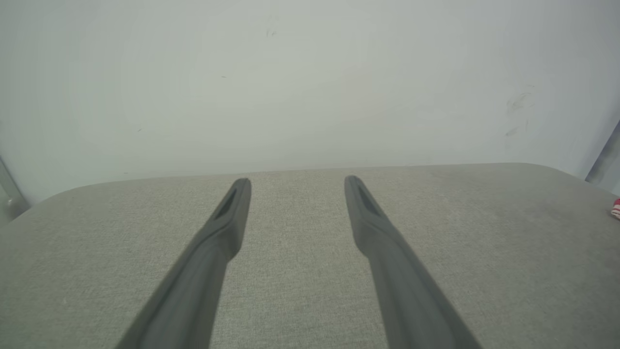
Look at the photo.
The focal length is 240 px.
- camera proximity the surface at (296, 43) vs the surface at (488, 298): The surface at (488, 298)
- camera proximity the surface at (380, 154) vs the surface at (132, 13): The surface at (132, 13)
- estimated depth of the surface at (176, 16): 47.6 cm
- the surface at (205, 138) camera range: 59.5 cm
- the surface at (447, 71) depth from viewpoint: 62.3 cm
